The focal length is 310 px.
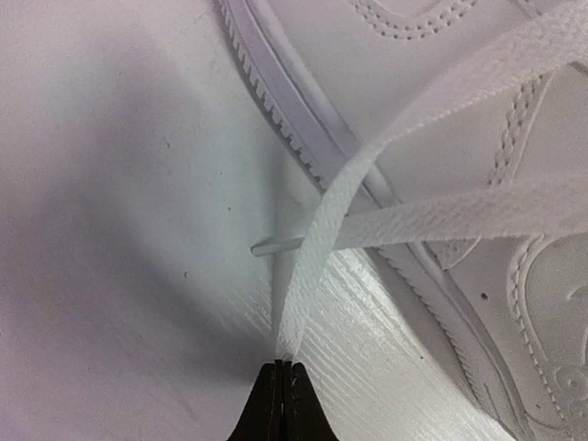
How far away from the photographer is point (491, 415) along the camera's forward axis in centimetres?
9.8

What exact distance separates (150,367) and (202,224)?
54mm

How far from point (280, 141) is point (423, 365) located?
95 millimetres

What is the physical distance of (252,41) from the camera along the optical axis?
2.87 inches

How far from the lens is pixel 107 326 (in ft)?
0.297

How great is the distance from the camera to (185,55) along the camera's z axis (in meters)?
0.091

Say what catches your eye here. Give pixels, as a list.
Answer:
- lace (312, 248)

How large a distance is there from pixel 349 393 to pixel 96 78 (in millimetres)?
143

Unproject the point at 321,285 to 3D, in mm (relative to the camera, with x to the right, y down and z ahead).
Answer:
(11, 22, 95)

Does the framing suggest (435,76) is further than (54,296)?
No

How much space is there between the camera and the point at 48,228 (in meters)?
0.088

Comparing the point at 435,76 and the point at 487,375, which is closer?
the point at 435,76

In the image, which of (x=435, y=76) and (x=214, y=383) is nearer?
(x=435, y=76)

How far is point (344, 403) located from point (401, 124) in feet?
0.317

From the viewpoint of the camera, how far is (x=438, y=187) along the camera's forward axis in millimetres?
52

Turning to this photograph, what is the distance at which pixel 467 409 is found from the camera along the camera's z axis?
0.336 feet

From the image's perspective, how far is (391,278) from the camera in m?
0.098

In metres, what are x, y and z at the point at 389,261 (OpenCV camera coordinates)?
(0.032, 0.015, 0.094)
